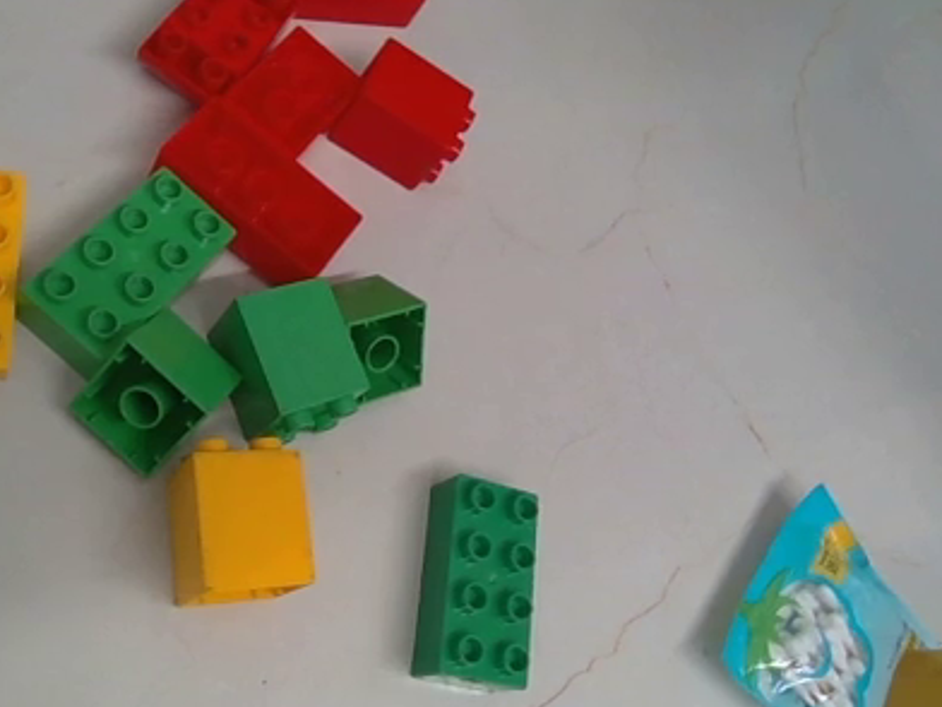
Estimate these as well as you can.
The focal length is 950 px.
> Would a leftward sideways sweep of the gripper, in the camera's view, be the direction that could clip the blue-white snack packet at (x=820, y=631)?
no
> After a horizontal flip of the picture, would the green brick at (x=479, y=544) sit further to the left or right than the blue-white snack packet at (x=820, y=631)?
right
